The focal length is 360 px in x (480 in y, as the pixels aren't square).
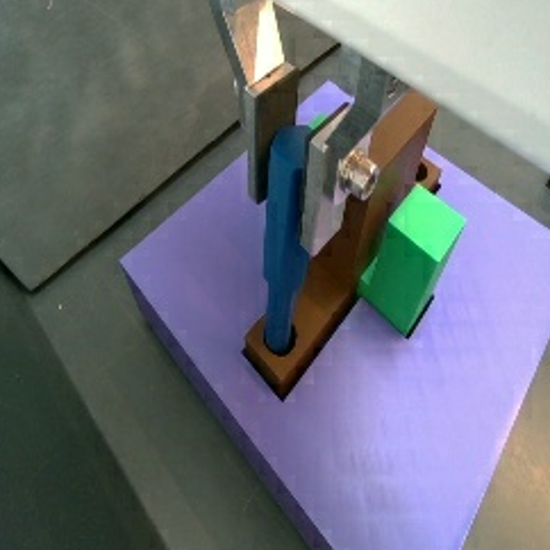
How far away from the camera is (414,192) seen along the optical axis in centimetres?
19.4

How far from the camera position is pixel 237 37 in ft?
0.389

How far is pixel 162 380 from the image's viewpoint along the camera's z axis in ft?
0.853

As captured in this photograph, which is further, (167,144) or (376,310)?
(167,144)

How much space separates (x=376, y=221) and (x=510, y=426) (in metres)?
0.111

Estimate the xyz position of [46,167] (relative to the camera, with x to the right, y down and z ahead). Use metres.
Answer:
(-0.189, -0.067, 0.291)

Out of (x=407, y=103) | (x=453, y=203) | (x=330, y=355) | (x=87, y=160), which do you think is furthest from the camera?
(x=87, y=160)

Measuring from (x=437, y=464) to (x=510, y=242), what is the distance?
14.0 centimetres

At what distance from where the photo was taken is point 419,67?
67 millimetres

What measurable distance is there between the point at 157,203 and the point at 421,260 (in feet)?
0.823

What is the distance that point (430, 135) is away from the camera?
0.391 m

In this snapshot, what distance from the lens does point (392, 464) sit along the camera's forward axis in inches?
7.22

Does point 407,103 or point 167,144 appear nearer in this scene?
point 407,103

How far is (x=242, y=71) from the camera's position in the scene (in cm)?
12.6

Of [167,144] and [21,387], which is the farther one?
[167,144]

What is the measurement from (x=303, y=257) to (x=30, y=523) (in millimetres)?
141

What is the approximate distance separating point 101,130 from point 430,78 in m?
0.315

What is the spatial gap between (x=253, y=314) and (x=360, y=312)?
0.067 metres

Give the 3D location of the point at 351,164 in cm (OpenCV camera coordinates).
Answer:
(2.4, -2.6, 11.4)

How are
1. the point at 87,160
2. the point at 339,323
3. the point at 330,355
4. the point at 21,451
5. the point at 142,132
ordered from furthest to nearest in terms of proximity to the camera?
the point at 142,132
the point at 87,160
the point at 339,323
the point at 330,355
the point at 21,451

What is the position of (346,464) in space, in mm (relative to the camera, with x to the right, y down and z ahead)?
(37, 74, 184)

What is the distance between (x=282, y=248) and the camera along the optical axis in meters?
0.156

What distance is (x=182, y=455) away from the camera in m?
0.236
